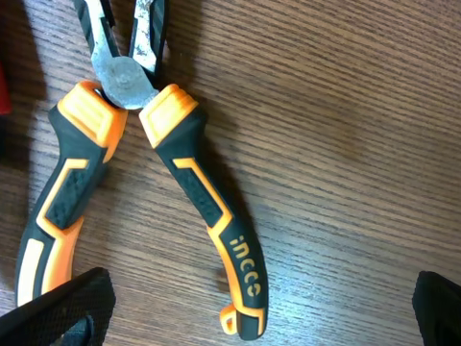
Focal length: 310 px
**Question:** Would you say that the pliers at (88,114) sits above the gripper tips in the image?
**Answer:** yes

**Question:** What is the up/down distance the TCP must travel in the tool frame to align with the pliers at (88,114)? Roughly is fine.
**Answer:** up by 0.05 m

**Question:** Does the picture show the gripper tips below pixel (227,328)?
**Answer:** no

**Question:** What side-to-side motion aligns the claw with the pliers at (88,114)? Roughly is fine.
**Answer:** left by 0.05 m

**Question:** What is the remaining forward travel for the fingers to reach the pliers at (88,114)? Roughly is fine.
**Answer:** around 0.02 m

